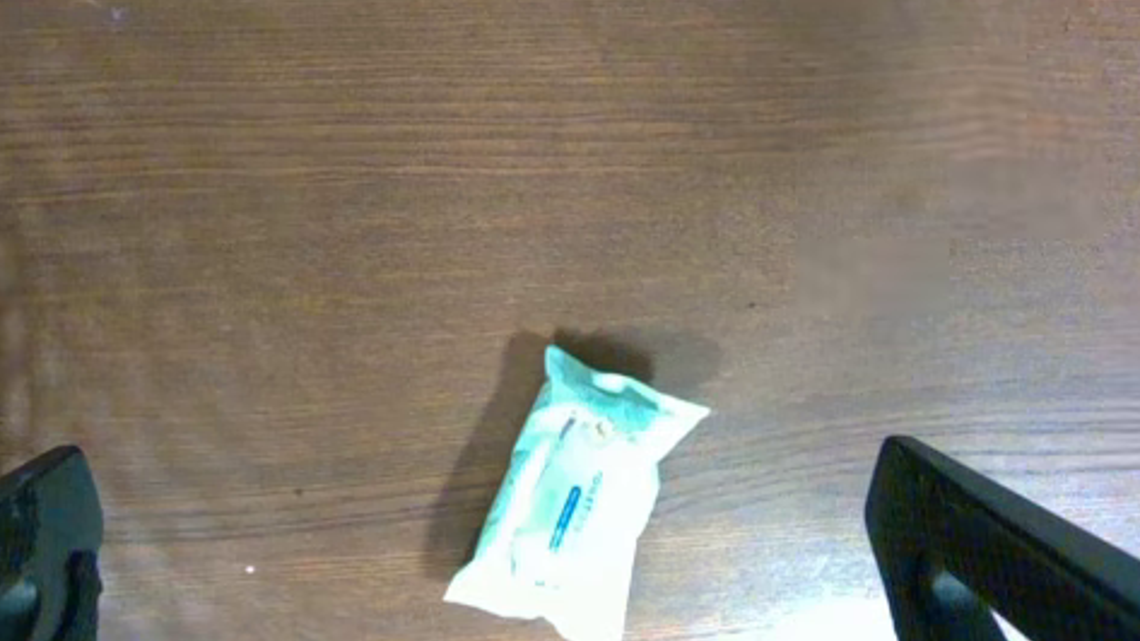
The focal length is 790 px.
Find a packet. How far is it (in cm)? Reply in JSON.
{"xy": [548, 569], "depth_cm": 34.7}
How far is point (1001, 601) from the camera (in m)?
0.072
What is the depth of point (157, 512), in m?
0.362
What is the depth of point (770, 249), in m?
0.385
